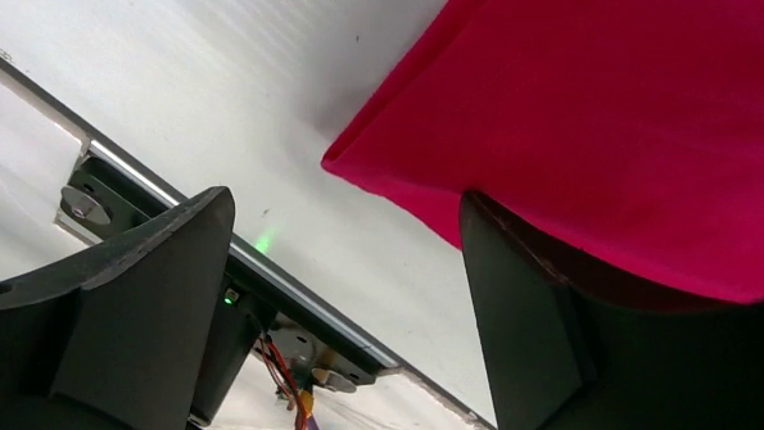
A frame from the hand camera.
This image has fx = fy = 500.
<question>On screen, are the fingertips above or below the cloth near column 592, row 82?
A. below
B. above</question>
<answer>A</answer>
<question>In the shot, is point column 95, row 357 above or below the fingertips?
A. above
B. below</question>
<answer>B</answer>
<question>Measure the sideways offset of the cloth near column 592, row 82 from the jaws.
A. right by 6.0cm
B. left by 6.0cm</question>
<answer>A</answer>
